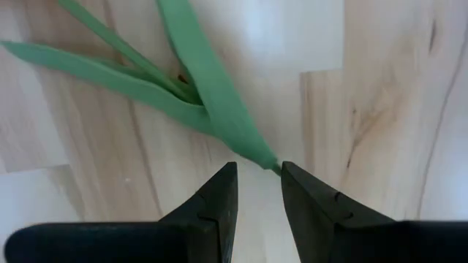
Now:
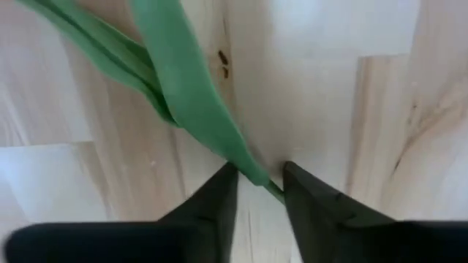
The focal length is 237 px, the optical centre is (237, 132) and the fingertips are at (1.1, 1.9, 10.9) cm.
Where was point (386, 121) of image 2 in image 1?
[333, 126]
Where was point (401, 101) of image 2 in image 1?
[342, 108]
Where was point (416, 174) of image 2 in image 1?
[367, 171]
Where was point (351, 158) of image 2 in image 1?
[308, 160]
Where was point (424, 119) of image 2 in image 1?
[364, 122]
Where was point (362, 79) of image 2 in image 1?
[305, 90]
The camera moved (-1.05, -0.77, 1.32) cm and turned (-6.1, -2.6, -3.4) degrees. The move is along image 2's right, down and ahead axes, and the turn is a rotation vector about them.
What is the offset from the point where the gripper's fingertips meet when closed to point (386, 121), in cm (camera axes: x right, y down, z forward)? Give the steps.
Same point in image 1: (333, 126)
Lens distortion: small
With the camera's turn undone = (333, 126) rotated by (6.1, 2.6, 3.4) degrees = (347, 106)
Disparity in x = 347 - 386 = -39 px
Pixels from centre = 347 - 237 = 110 px
Depth = (focal length × move right - pixels from centre × move ahead) / disparity = (237 × (-1.05) - 110 × 1.32) / (-39) = (-248.85 - 145.2) / (-39) = -394.05 / (-39) = 10.1 cm
Right of the camera = (x - centre x) × depth / focal length = (386 - 237) × 10.1 / 237 = 6.3 cm
Down from the camera = (y - centre y) × depth / focal length = (121 - 132) × 10.1 / 237 = -0.5 cm
Offset = (right, down, depth) - fingertips = (6.3, -0.5, 10.1) - (1.1, 1.9, 10.9) = (5.2, -2.4, -0.8) cm
Between the fingers? no
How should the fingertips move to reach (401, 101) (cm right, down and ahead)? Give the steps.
Same point in image 1: (342, 108)
Lens distortion: small
With the camera's turn undone = (342, 108) rotated by (6.1, 2.6, 3.4) degrees = (359, 88)
Disparity in x = 359 - 401 = -42 px
Pixels from centre = 359 - 237 = 122 px
Depth = (focal length × move right - pixels from centre × move ahead) / disparity = (237 × (-1.05) - 122 × 1.32) / (-42) = (-248.85 - 161.04) / (-42) = -409.89 / (-42) = 9.8 cm
Right of the camera = (x - centre x) × depth / focal length = (401 - 237) × 9.8 / 237 = 6.8 cm
Down from the camera = (y - centre y) × depth / focal length = (101 - 132) × 9.8 / 237 = -1.3 cm
Offset = (right, down, depth) - fingertips = (6.8, -1.3, 9.8) - (1.1, 1.9, 10.9) = (5.7, -3.2, -1.1) cm
Between the fingers? no
